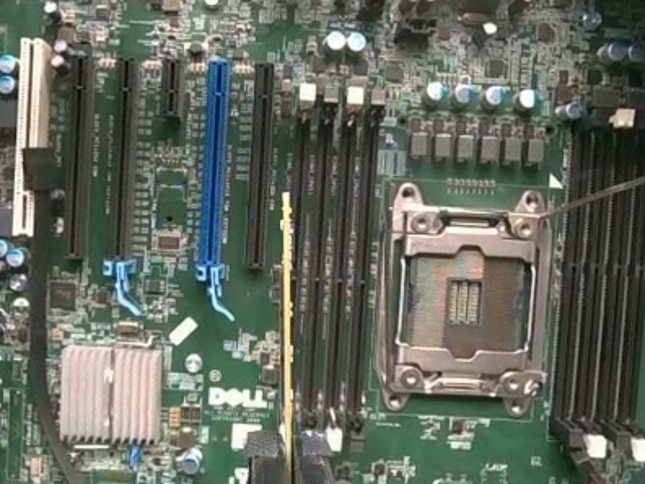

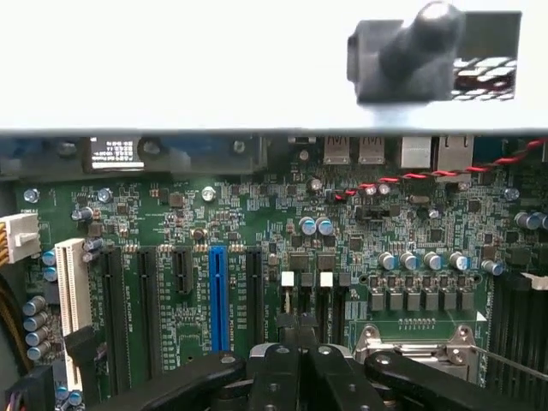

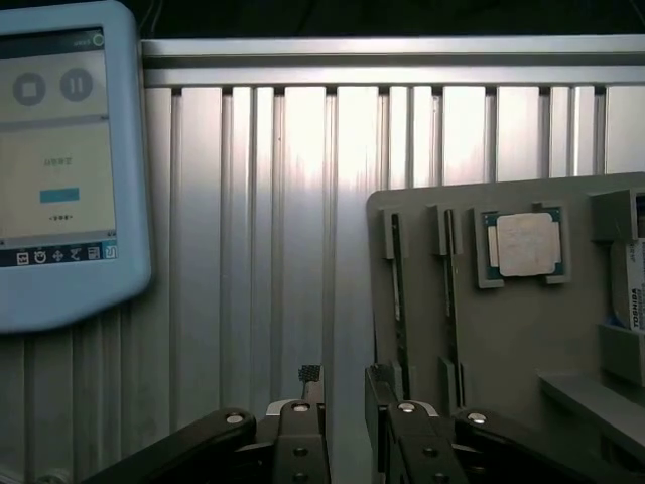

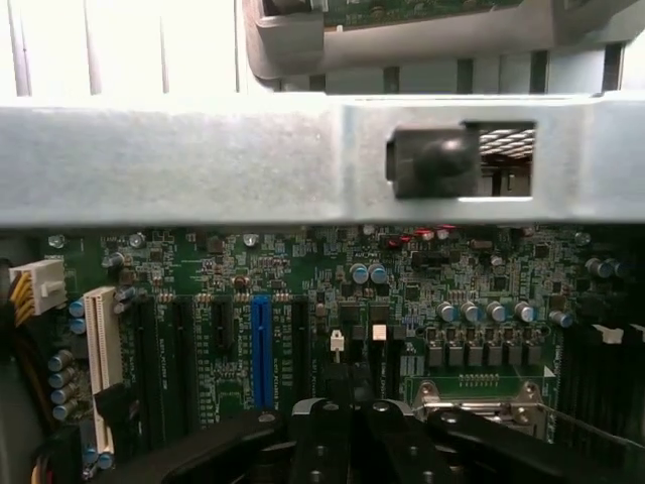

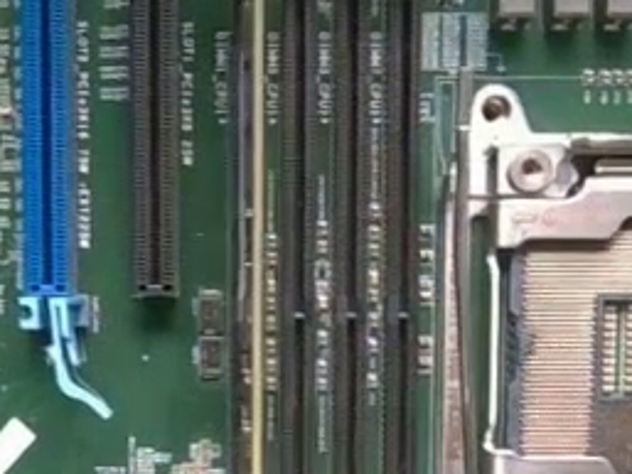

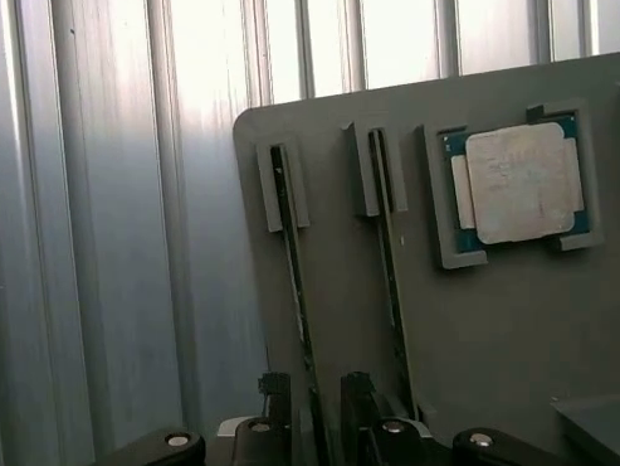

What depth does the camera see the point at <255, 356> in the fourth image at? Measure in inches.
8.1
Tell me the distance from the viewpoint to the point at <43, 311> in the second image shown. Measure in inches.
7.8
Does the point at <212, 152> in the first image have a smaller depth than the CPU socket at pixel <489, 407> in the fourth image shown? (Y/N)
N
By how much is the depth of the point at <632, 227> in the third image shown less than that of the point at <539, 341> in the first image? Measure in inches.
2.2
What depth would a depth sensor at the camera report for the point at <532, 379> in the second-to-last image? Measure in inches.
7.7
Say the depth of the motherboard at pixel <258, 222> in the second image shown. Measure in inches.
7.5
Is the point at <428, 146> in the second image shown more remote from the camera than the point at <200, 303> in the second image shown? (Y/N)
N
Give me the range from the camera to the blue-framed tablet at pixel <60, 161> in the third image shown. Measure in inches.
10.9
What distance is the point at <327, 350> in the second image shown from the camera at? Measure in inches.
4.1
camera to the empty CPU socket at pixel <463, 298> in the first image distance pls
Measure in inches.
11.8
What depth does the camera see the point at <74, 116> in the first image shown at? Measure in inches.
10.7
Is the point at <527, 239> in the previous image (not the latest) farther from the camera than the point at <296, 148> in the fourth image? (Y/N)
Y
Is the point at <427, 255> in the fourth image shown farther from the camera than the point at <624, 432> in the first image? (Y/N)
N
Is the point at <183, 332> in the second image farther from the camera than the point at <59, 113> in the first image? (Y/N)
N
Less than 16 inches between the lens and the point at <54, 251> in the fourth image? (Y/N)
Y
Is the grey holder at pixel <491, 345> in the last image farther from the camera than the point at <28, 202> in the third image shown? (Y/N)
N
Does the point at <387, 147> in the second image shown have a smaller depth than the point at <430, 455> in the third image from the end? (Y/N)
N
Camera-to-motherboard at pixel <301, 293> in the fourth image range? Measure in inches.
8.2
